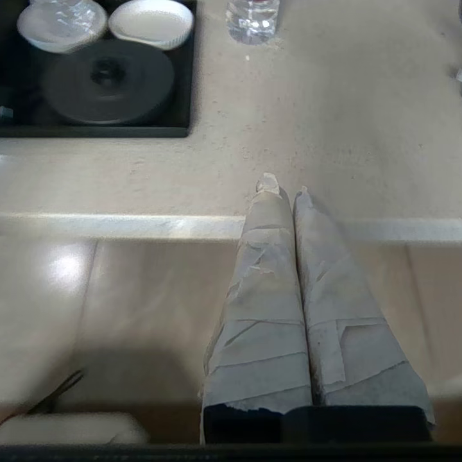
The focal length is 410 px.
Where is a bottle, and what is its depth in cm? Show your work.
Position in the image: (251, 27)
Edges: (226, 22), (276, 22)
Size in pixels = 276 − 226 = 50 px
Real size ≈ 6.2 cm
Distance = focal length × real size / size in pixels = 410 × 6.2 / 50 = 50.8 cm
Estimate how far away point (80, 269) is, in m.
1.27
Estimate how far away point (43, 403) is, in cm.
110.4
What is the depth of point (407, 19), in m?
0.54
